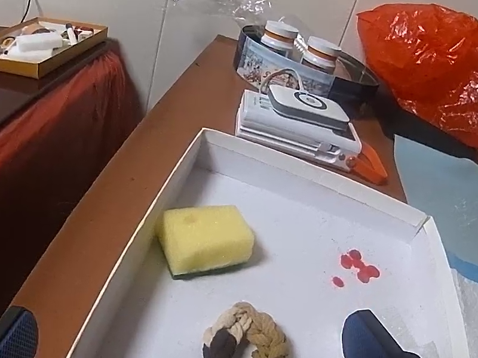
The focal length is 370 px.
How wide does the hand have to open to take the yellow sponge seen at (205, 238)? It measures about 47 millimeters.
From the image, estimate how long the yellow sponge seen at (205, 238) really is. Approximately 66 millimeters.
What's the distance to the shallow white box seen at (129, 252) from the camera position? That's 215 millimeters.
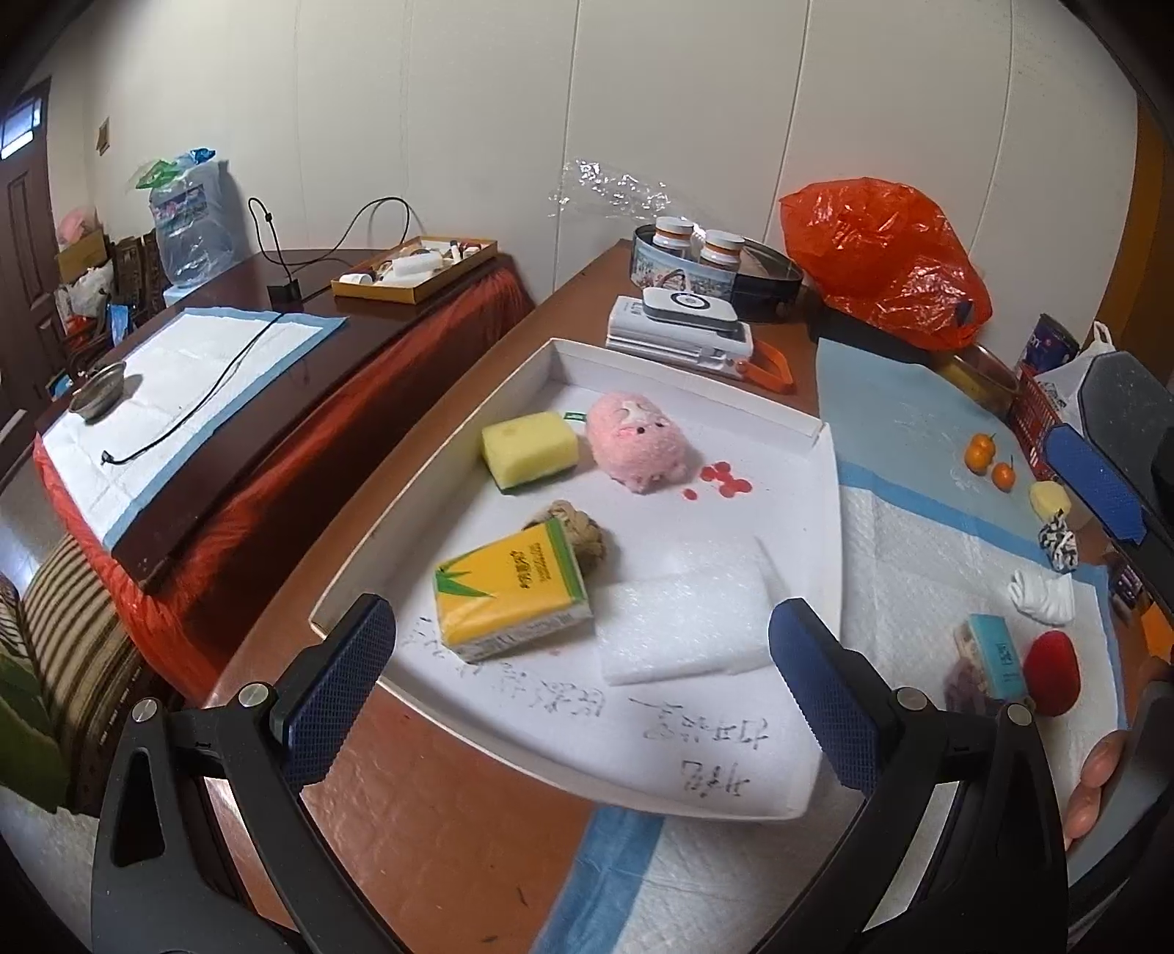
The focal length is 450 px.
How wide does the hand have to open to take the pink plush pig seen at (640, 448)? It measures about 80 millimeters.
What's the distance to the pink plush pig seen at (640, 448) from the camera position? That's 295 millimeters.
